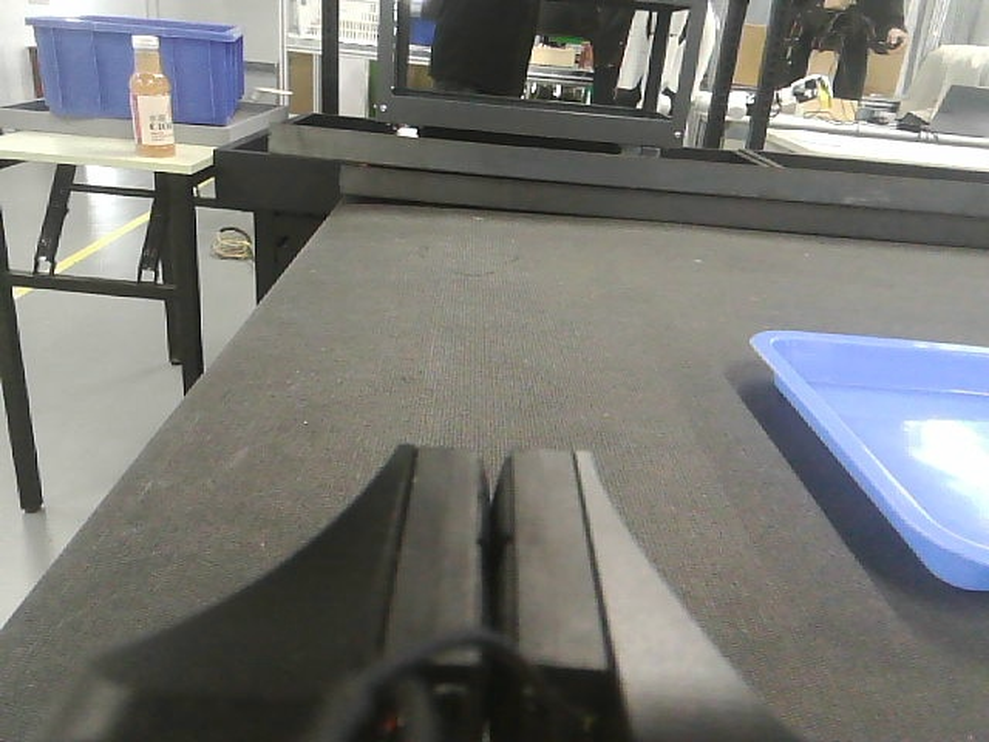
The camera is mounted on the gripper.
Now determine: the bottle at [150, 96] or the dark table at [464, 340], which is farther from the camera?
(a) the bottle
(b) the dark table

a

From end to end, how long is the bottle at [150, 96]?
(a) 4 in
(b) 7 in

b

